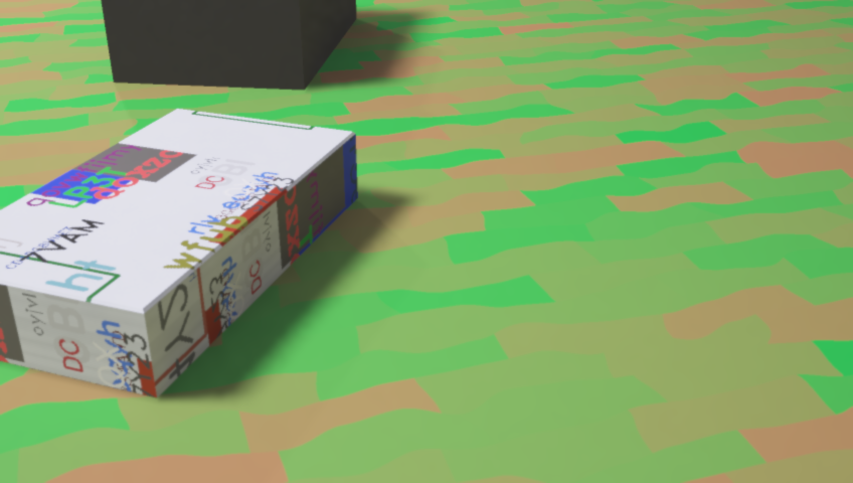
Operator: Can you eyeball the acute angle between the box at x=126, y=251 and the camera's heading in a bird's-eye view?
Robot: Approx. 20 degrees
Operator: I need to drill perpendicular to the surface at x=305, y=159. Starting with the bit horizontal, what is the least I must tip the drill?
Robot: Approx. 90 degrees
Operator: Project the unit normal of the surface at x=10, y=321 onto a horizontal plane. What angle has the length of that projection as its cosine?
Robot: Approx. 0 degrees
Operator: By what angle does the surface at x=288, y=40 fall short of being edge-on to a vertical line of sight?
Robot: Approx. 0 degrees
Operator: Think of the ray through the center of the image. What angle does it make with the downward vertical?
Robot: Approx. 63 degrees
